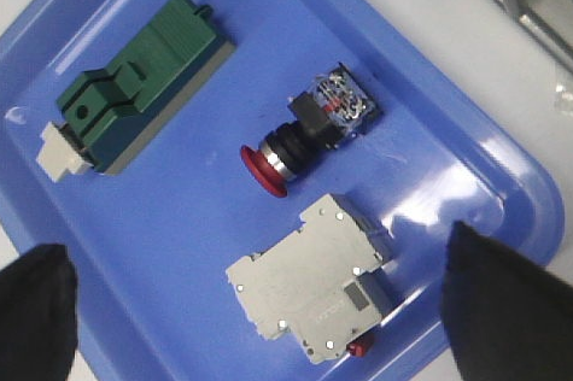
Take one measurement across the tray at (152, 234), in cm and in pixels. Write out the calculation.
True size ≈ 32.8 cm
Edges: (27, 10), (411, 374)
Apparent size = √((411 - 27)² + (374 - 10)²) = 529 px
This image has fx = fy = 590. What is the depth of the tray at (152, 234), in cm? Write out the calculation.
Distance from the camera = focal length · true size / apparent size = 590 · 32.8 / 529 = 36.6 cm
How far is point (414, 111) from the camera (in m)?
0.325
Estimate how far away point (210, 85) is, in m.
0.381
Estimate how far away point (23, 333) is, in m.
0.088
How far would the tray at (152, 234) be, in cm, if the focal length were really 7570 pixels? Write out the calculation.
Distance from the camera = focal length · true size / apparent size = 7570 · 32.8 / 529 = 469.4 cm
